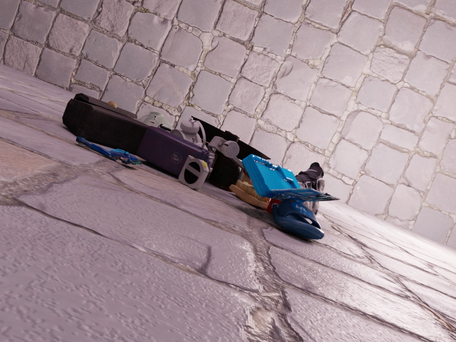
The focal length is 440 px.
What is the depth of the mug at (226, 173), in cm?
114.0
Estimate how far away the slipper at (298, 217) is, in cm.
92.0
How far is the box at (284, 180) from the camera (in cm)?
96.4
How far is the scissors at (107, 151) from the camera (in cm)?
92.4
